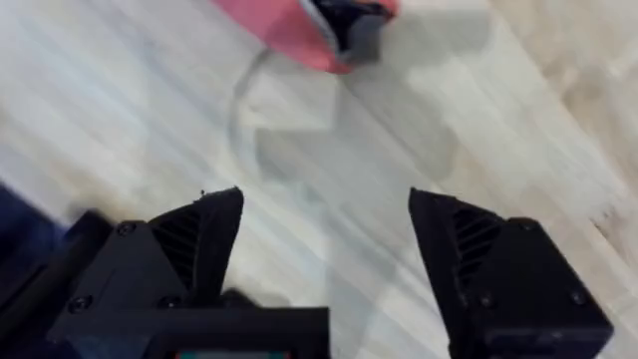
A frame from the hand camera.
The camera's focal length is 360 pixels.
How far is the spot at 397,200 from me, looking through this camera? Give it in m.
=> 0.382 m
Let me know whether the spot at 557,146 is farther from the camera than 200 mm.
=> yep
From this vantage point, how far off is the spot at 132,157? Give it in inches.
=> 14.3 in
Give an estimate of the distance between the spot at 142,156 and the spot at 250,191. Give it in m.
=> 0.112 m
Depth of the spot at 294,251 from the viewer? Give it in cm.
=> 40.5 cm
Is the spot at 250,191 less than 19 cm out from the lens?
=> nope
